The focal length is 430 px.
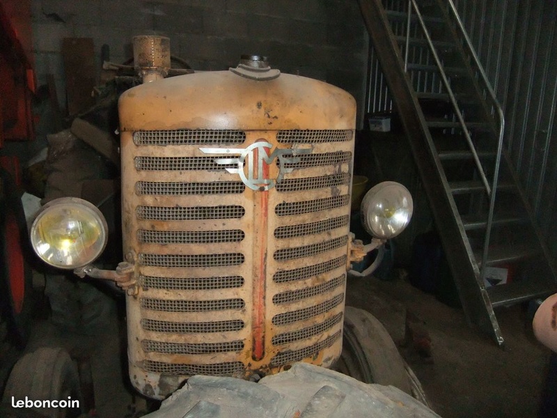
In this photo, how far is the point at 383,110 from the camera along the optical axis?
6.05 m

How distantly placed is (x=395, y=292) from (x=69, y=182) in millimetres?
3313

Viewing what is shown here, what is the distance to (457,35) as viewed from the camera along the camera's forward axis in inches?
186

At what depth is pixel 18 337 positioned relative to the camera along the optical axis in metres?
2.90

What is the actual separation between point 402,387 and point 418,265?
9.14 ft

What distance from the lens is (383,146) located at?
4949mm

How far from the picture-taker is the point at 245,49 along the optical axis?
537cm

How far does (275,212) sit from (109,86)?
2.17 m

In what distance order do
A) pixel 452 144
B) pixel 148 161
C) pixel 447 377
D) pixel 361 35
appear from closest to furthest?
pixel 148 161 < pixel 447 377 < pixel 452 144 < pixel 361 35

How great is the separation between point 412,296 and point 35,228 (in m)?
3.82

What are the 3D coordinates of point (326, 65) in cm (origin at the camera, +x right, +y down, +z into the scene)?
(67, -199, 598)

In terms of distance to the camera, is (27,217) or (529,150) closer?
(27,217)

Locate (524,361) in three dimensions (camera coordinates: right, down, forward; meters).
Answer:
(1.89, 1.18, 3.30)

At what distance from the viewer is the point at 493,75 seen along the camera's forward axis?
4379 millimetres

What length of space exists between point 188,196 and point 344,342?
123 centimetres

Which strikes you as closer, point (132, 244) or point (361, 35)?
point (132, 244)

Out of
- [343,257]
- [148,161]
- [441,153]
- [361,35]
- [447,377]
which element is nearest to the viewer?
[148,161]

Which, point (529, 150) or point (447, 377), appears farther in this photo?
point (529, 150)

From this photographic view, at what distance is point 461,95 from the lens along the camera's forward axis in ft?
14.5

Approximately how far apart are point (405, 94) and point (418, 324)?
82.6 inches

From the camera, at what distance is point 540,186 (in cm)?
400

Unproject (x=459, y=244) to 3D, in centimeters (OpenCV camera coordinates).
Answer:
(151, 30, 358)

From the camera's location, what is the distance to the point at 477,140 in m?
4.46
